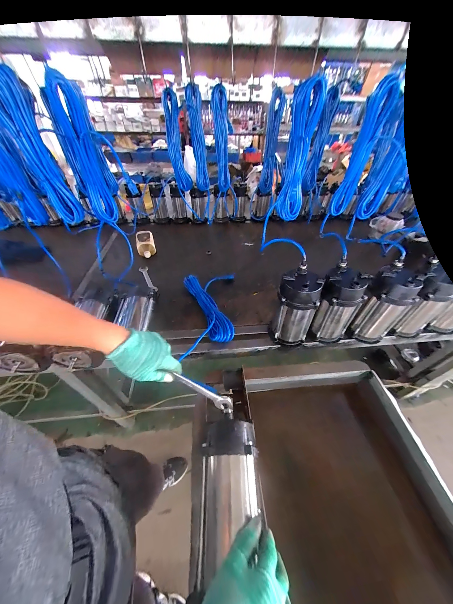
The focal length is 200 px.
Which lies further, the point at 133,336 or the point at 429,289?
the point at 429,289

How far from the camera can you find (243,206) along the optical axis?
1322mm

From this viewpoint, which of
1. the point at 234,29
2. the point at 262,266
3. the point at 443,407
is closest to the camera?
the point at 234,29

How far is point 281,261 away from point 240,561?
3.062 ft

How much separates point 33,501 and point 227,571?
27.7 cm

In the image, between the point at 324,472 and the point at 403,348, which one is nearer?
the point at 324,472

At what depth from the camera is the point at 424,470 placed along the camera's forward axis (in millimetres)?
514

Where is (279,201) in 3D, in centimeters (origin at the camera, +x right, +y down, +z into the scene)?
(18.8, -35.7, 71.1)

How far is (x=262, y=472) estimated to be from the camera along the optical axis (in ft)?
2.109

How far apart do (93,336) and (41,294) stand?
10.2 cm

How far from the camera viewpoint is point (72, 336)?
32.7 cm

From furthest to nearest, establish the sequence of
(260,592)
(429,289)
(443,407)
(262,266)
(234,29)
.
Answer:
(443,407), (262,266), (429,289), (234,29), (260,592)

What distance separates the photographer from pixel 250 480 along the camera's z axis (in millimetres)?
384

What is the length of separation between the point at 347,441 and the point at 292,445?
0.177 m

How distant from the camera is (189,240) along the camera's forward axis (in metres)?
1.369

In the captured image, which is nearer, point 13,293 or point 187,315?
point 13,293

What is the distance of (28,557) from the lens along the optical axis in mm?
190

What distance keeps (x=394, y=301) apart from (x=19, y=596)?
2.723 feet

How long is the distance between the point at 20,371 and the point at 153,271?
2.002 feet

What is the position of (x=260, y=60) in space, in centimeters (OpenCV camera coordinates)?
(10.8, -75.9, 63.1)

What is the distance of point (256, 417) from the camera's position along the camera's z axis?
69.3 centimetres

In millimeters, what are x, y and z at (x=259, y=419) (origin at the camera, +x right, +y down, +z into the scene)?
(114, 406, 692)

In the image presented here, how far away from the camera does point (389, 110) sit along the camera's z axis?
21.95 inches
